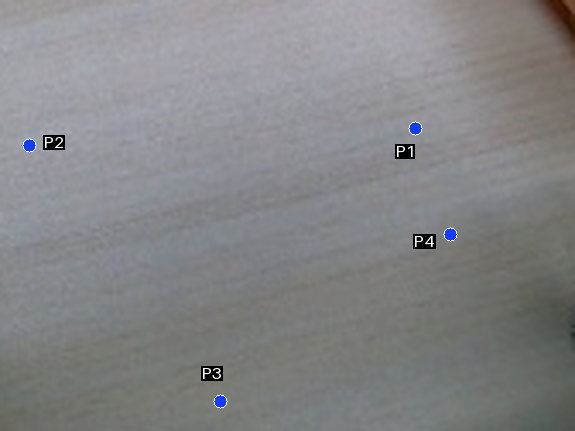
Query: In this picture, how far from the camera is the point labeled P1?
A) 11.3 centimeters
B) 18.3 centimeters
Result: A) 11.3 centimeters
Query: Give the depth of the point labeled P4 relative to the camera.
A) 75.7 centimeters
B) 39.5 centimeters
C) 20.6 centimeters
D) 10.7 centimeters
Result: D) 10.7 centimeters
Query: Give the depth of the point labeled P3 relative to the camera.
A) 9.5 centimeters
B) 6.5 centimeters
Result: A) 9.5 centimeters
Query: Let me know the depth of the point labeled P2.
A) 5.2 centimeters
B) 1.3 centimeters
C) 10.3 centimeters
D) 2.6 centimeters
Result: C) 10.3 centimeters
